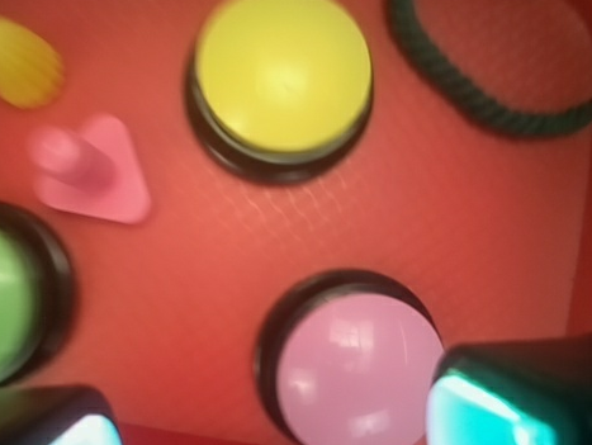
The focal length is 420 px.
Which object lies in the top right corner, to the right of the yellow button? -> A dark green rope-like loop lies to the right of the yellow button.
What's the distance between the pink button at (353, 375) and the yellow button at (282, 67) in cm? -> 12.5
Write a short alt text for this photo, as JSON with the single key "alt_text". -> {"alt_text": "Colourful domed buttons and small objects on a red surface, seen from between a gripper's fingers"}
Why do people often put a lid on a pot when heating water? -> A lid keeps the heat in, so the water boils faster.
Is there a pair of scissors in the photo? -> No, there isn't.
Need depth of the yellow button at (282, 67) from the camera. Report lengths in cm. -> 16.9
